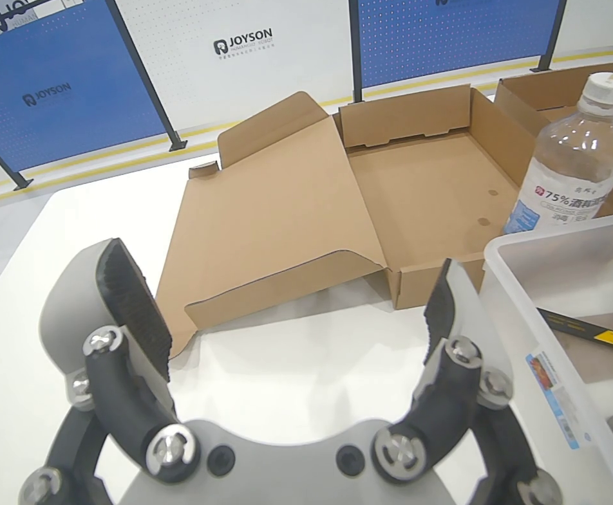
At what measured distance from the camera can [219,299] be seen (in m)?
0.283

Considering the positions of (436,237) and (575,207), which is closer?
(575,207)

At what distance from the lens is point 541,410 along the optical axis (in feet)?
0.680

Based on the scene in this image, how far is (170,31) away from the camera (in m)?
1.870

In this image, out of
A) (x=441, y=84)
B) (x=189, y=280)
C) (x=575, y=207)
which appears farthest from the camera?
(x=441, y=84)

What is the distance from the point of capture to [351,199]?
1.132 feet

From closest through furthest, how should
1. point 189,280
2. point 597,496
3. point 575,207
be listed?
point 597,496, point 575,207, point 189,280

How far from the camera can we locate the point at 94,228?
1.610 ft

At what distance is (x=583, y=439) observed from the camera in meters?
0.161

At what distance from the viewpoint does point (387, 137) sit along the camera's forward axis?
1.623 feet

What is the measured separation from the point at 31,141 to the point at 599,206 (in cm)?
330.8

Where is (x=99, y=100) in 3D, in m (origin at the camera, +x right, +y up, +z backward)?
(-1.537, 1.129, -2.114)

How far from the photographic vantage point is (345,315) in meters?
0.326

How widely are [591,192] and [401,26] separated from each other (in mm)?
2363

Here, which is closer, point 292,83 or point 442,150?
point 442,150

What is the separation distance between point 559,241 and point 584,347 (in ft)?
0.349

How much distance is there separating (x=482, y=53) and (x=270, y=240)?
272.0cm

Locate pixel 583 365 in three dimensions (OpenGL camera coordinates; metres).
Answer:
(0.234, -0.095, -0.261)

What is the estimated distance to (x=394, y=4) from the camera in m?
1.924

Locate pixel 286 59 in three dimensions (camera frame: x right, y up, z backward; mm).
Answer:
(-134, 1360, -2105)

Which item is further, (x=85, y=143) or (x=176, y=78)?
(x=85, y=143)

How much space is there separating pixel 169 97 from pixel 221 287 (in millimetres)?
2384

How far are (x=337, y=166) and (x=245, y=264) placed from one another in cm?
16.7
